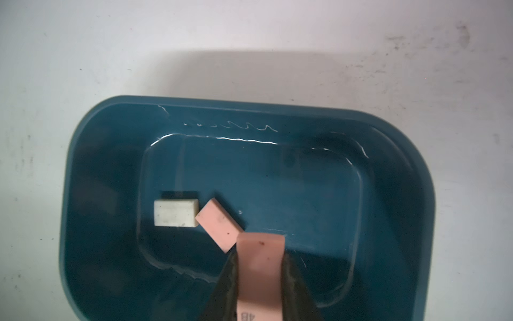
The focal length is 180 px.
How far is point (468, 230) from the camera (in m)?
0.14
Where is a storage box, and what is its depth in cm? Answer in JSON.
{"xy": [91, 180], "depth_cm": 14.6}
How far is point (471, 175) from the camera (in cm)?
14.4
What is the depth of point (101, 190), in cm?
15.3
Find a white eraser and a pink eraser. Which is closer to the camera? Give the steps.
White eraser: pixel (176, 213), depth: about 17.7 cm
Pink eraser: pixel (260, 244), depth: about 8.4 cm
Compare the depths: 8.4 < 17.7
Answer: pink eraser
